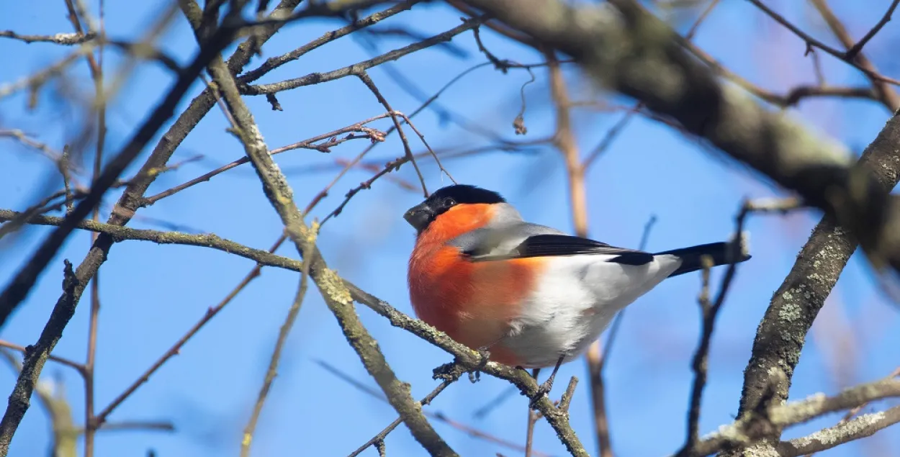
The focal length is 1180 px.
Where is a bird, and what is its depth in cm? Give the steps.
Pixel: (528, 278)
Edges: (409, 270), (746, 259)
Size in pixels = √((746 - 409)² + (270 - 259)²) = 337 px
Physical size ≈ 15.0 cm
Distance = focal length × physical size / size in pixels = 1180 × 15.0 / 337 = 52.5 cm
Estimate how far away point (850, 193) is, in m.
0.267
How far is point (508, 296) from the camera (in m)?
0.510
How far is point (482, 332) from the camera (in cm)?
51.0
